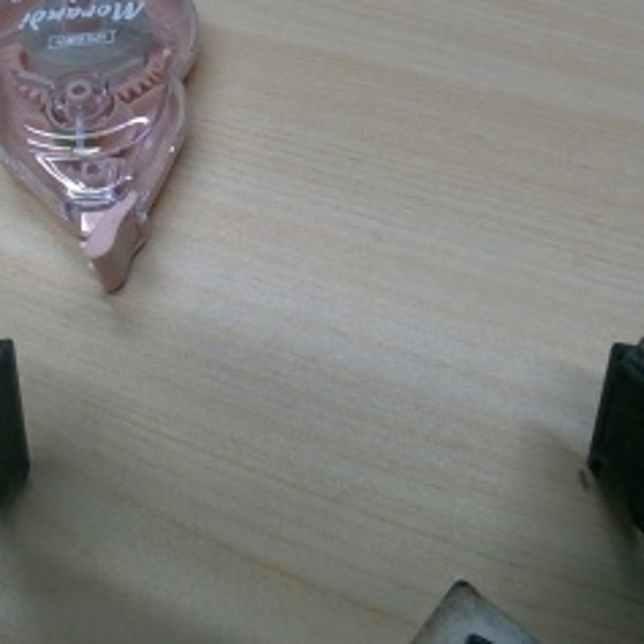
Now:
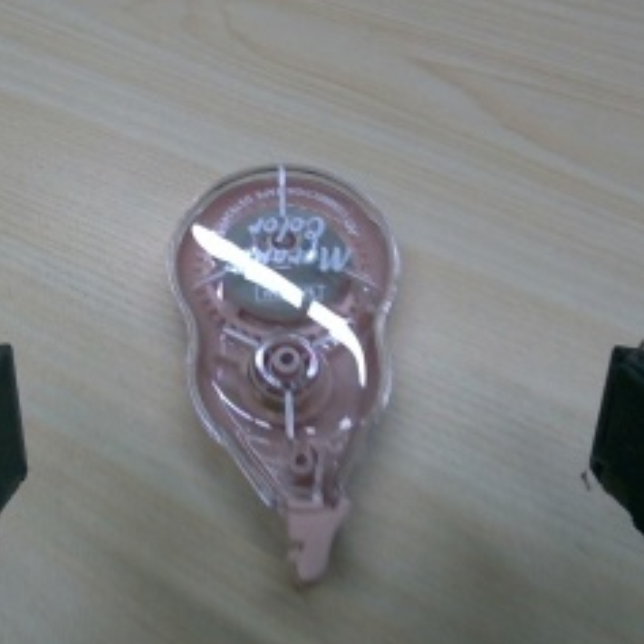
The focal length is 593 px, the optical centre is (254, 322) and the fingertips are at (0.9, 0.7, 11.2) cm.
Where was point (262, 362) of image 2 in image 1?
[55, 95]
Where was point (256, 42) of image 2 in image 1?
out of view
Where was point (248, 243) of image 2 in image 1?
[43, 5]
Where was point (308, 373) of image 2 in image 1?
[98, 99]
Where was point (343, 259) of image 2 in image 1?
[136, 10]
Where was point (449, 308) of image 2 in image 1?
[257, 69]
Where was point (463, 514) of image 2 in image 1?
[266, 224]
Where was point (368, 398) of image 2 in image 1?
[165, 127]
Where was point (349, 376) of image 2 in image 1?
[146, 112]
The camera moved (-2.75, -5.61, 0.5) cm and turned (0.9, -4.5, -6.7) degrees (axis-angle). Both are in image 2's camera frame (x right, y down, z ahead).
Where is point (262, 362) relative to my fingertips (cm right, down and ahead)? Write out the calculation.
Same point in image 1: (55, 95)
Lens distortion: small
Without the rotation = (55, 95) rotated by (-0.9, 4.5, 6.7) degrees = (133, 92)
Shift in y = 92 − 362 = -270 px
Pixels from centre = 92 − 322 = -230 px
Depth = (focal length × move down − pixels from centre × move ahead) / shift = (593 × (-5.61) − (-230) × 0.5) / (-270) = (-3326.73 − (-115)) / (-270) = -3211.73 / (-270) = 11.9 cm
Right of the camera = (x − centre x) × depth / focal length = (262 − 254) × 11.9 / 593 = 0.2 cm
Down from the camera = (y − centre y) × depth / focal length = (362 − 322) × 11.9 / 593 = 0.8 cm
Offset = (right, down, depth) − fingertips = (0.2, 0.8, 11.9) − (0.9, 0.7, 11.2) = (-0.7, 0.1, 0.7) cm
Is that point where the fingertips would close? maybe
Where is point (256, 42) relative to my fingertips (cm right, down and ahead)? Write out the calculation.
Same point in image 1: out of view, so can't triangulate
Depth ≈ 19.4 cm
Right of the camera = (x − centre x) × depth / focal length = (256 − 254) × 19.4 / 593 = 0.1 cm
Down from the camera = (y − centre y) × depth / focal length = (42 − 322) × 19.4 / 593 = -9.2 cm
Offset = (right, down, depth) − fingertips = (0.1, -9.2, 19.4) − (0.9, 0.7, 11.2) = (-0.8, -9.9, 8.2) cm
Is that point where the fingertips would close? no
